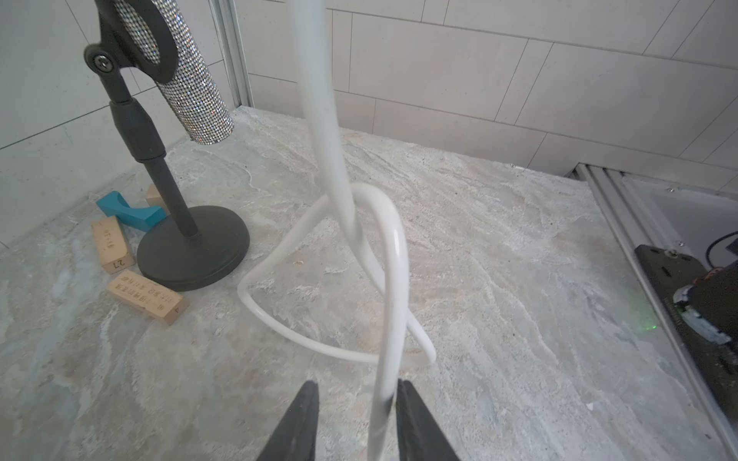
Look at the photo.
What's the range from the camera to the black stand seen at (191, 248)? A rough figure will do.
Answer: 28 cm
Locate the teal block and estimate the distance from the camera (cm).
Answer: (129, 214), 30 cm
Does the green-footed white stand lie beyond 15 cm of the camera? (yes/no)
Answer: not in frame
